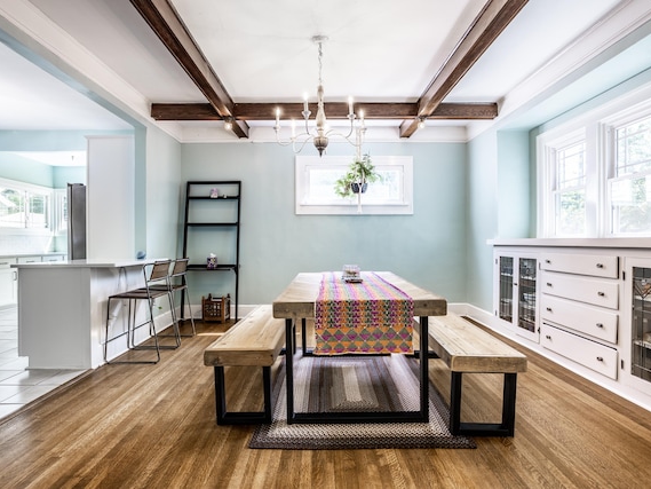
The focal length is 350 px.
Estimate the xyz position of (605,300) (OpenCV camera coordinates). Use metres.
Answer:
(2.07, 0.41, 2.55)

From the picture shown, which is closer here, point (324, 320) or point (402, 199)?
point (324, 320)

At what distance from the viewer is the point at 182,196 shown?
16.2 ft

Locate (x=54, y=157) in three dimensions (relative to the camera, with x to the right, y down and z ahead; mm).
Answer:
(-4788, -1537, 6157)

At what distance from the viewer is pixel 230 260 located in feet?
16.2

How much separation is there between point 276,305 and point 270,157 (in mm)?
3476

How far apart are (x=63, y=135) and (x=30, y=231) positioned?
264cm

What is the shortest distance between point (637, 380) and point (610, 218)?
4.73 ft

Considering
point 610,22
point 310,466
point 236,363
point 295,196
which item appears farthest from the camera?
point 295,196

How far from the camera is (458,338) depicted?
220 cm

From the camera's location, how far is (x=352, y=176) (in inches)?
148

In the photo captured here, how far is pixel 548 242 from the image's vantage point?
10.2 feet

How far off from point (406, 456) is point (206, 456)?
1.02 m

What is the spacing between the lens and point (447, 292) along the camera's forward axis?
195 inches

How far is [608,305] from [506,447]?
146 cm

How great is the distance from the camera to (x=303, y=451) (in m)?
1.81

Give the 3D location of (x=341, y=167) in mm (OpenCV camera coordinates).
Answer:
(229, -1095, 4956)

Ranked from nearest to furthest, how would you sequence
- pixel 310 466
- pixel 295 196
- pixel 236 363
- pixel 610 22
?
pixel 310 466 → pixel 236 363 → pixel 610 22 → pixel 295 196

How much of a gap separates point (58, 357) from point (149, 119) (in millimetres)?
2652

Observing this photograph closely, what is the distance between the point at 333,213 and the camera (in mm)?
4925

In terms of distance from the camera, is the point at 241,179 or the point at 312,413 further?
the point at 241,179

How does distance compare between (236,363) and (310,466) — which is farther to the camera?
(236,363)

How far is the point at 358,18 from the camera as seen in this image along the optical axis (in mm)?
2481
